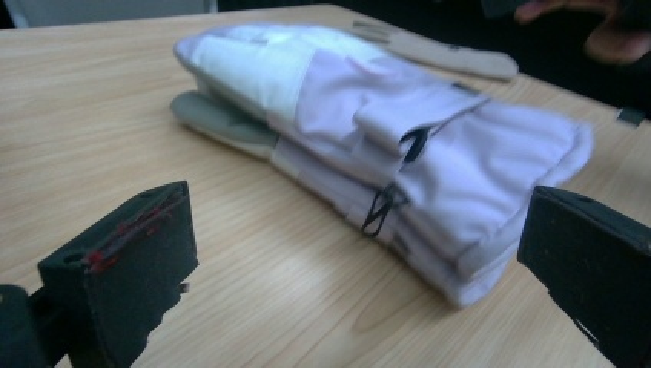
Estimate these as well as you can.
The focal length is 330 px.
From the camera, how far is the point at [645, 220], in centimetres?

23.0 cm

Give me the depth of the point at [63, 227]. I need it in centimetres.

16.8 cm

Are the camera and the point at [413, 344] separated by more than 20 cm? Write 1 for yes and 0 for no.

0

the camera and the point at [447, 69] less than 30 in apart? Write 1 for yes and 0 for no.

1

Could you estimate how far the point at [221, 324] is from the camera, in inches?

5.5 in

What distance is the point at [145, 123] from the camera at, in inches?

9.8 in

